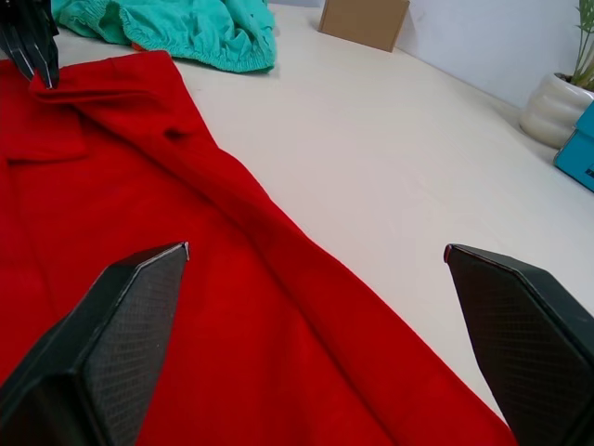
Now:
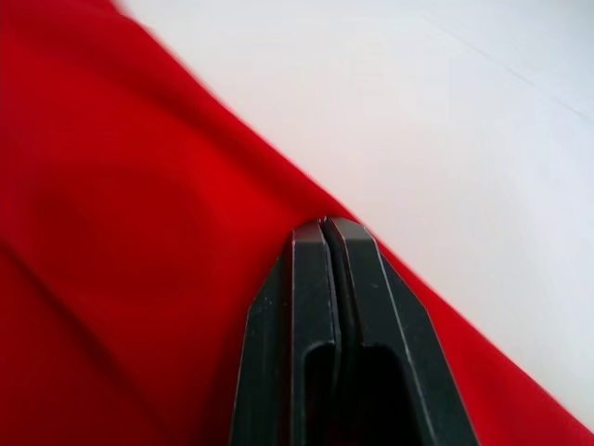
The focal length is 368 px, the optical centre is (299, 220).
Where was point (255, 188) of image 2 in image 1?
[276, 224]
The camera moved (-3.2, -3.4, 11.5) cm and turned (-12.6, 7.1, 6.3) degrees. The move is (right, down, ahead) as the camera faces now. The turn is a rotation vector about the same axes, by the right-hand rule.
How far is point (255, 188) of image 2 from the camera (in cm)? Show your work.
In image 1: (276, 224)
Lens distortion: small
Without the rotation = (276, 224) rotated by (12.6, -7.1, -6.3) degrees = (225, 147)
Parallax in y = 147 − 188 = -41 px
Pixels from centre = 147 − 220 = -73 px
Depth = (focal length × move down − pixels from centre × move ahead) / parallax = (368 × (-3.4) − (-73) × 11.5) / (-41) = (-1251.2 − (-839.5)) / (-41) = -411.7 / (-41) = 10.0 cm
